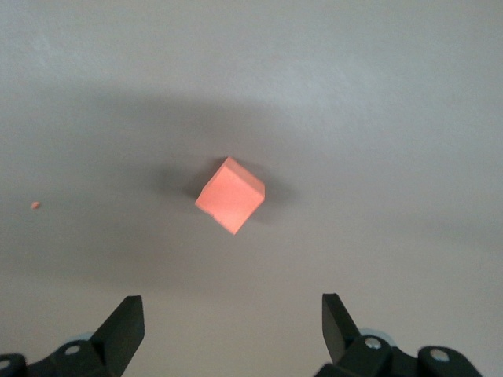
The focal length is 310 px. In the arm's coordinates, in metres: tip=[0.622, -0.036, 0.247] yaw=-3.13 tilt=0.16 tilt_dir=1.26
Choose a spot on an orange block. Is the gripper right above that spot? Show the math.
Orange block: pixel (233, 194)
Spot straight below the gripper: (250, 195)
Offset right in the image ~ -0.021 m
Offset up in the image ~ 0.000 m
Image right, in the arm's axes = (cos(yaw), sin(yaw)) = (cos(-3.13), sin(-3.13)) = (-1.000, -0.012)
Image up, in the arm's axes = (-sin(yaw), cos(yaw)) = (0.012, -1.000)
Move = offset right * image right + offset up * image up = -0.021 * (-1.000, -0.012) + 0.000 * (0.012, -1.000) = (0.021, 0.000) m
Target = tip + move = (0.622, -0.036) + (0.021, 0.000) = (0.643, -0.036) m
Length of the move = sqrt(0.021**2 + 0.000**2) = 0.021 m
Lined up (within 0.02 m)? 0.021 >= 0.02, so no
